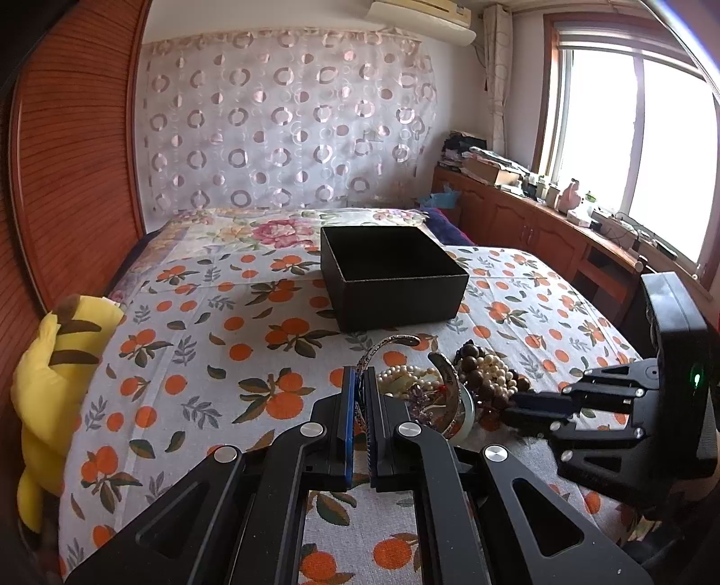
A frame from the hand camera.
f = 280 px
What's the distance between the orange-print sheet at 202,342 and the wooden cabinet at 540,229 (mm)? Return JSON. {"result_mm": 1618}
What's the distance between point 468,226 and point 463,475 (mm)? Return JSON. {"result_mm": 2047}
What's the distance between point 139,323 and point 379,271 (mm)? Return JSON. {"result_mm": 301}
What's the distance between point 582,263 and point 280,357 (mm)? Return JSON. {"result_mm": 1443}
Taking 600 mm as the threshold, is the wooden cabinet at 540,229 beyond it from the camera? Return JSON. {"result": true}
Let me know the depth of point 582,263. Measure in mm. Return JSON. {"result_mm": 1030}
